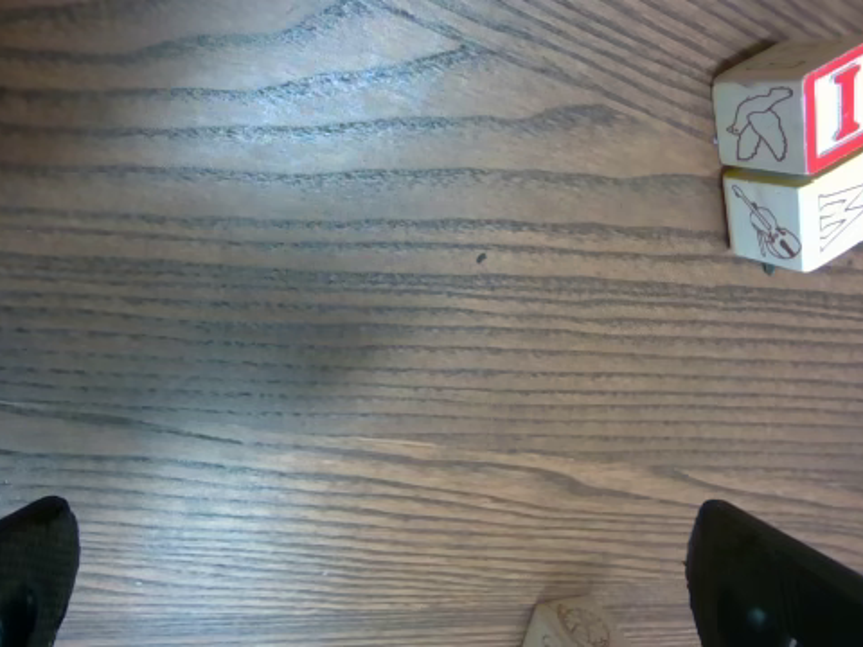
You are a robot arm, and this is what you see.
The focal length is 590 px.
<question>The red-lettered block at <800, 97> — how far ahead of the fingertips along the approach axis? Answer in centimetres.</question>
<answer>10.0</answer>
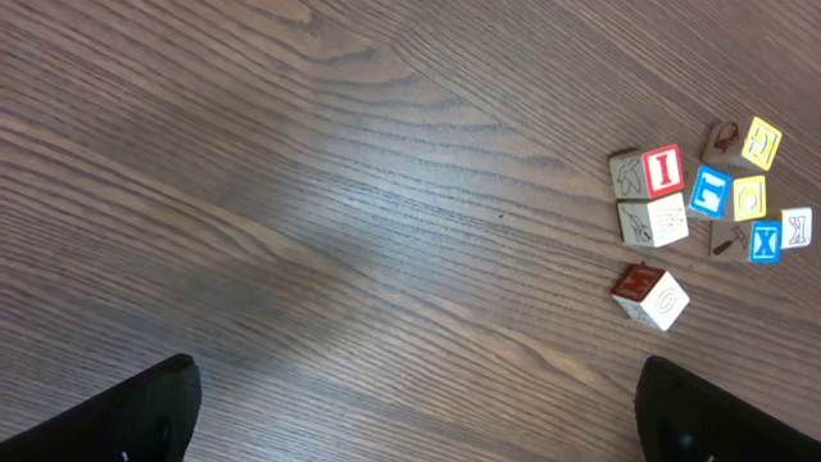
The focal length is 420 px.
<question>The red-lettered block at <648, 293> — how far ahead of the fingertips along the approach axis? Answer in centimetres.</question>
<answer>15.9</answer>
